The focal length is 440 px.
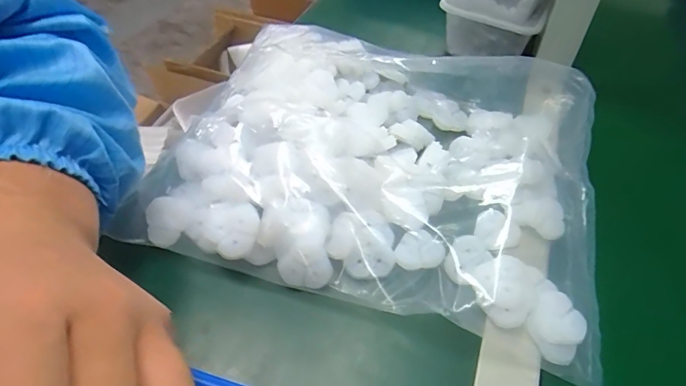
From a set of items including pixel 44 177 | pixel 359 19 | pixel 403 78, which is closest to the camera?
pixel 44 177

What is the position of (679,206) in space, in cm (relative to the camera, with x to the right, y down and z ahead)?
(51.0, 2.1, 62.7)

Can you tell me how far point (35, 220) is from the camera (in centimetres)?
20.7

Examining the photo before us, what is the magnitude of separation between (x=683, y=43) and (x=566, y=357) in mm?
817

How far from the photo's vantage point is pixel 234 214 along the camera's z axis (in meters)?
0.327

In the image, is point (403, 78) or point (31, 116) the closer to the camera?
point (31, 116)

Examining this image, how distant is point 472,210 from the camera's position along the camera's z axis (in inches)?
14.39

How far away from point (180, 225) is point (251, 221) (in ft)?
0.187

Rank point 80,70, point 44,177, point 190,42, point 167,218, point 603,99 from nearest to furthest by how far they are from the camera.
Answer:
point 44,177 < point 80,70 < point 167,218 < point 603,99 < point 190,42

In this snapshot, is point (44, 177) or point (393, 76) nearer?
point (44, 177)

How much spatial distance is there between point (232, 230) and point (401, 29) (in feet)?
1.314

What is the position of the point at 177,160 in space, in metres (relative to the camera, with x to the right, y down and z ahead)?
(-0.132, -0.026, 0.373)

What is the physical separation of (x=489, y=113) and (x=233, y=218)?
26.2cm

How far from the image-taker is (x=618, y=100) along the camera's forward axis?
58.2 centimetres

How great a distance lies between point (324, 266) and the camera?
0.318 metres

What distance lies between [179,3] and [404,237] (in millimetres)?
1828

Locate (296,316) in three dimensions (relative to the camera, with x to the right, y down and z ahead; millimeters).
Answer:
(-32, 87, 317)

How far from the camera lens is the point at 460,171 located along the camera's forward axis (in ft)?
1.112

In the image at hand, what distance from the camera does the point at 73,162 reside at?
25.2 centimetres

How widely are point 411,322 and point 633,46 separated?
2.811 ft

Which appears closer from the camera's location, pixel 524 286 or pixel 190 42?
pixel 524 286

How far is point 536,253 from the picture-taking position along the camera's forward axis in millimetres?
336

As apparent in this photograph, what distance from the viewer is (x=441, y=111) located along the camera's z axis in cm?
43.4
